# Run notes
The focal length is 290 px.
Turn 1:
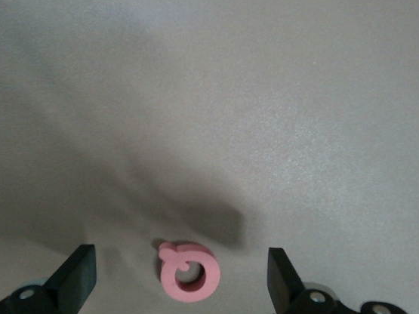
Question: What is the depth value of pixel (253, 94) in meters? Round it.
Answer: 0.15 meters

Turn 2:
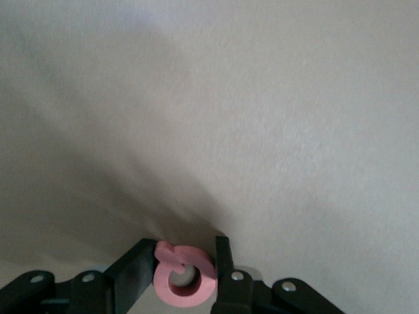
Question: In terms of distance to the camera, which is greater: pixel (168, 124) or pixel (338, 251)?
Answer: Pixel (338, 251)

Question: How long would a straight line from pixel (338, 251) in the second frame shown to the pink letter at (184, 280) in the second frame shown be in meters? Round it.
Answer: 0.09 meters

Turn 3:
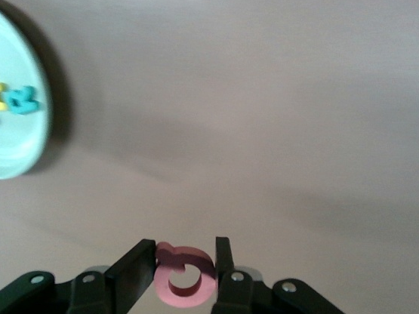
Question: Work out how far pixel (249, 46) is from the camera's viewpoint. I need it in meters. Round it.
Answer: 0.24 meters

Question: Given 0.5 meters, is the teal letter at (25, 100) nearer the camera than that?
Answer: Yes

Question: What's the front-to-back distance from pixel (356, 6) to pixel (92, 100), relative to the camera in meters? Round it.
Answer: 0.08 meters

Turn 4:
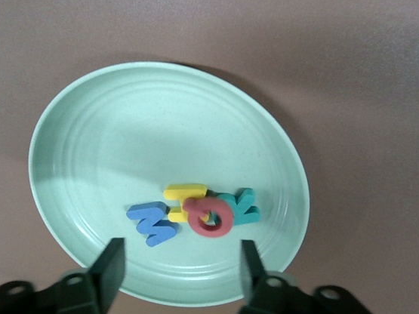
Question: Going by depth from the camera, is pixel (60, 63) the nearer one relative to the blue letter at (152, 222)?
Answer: Yes

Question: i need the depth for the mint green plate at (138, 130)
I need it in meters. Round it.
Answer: 0.21 meters

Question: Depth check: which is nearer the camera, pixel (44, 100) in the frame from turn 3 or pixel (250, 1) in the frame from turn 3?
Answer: Pixel (250, 1) in the frame from turn 3

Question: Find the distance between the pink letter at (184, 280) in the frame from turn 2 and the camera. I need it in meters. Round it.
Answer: 0.15 meters

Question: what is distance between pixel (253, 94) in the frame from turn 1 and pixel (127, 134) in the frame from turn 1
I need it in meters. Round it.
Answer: 0.07 meters

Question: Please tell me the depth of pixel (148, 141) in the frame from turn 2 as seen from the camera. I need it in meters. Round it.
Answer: 0.14 meters

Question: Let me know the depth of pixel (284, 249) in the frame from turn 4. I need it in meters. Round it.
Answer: 0.21 meters

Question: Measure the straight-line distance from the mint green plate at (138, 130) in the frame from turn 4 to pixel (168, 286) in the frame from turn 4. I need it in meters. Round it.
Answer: 0.14 meters

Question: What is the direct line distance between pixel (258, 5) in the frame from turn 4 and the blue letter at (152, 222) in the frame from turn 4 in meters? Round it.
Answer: 0.17 meters

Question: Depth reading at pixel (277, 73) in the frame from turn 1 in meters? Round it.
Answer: 0.15 meters

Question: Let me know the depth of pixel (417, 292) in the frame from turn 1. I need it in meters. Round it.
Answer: 0.19 meters

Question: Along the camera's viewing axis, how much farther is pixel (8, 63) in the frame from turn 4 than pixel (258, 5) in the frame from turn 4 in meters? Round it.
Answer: 0.04 meters

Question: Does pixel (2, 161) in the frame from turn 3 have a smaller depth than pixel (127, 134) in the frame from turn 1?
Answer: No

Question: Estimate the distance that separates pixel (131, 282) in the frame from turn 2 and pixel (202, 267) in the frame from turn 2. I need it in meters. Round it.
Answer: 0.04 meters

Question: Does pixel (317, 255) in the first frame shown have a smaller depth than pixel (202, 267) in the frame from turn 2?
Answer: No

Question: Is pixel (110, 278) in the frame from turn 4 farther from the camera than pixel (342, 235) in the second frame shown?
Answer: No

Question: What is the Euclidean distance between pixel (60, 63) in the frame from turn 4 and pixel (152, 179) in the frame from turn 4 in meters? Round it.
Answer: 0.11 meters

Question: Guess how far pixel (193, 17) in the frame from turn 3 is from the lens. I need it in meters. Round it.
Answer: 0.24 meters

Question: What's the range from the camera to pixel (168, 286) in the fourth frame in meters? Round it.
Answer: 0.25 meters

